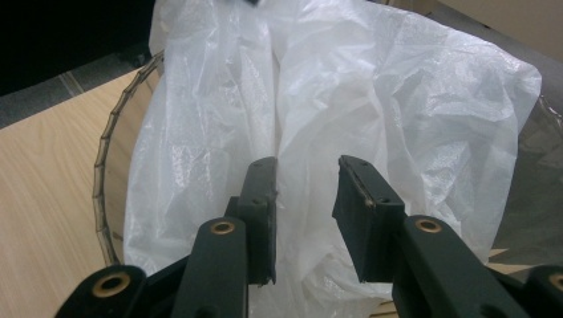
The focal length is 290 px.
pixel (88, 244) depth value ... 339 millimetres.
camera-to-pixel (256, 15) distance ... 168 millimetres.
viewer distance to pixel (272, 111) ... 148 millimetres.
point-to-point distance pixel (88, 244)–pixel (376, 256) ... 372 millimetres.
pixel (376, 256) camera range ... 78 millimetres.
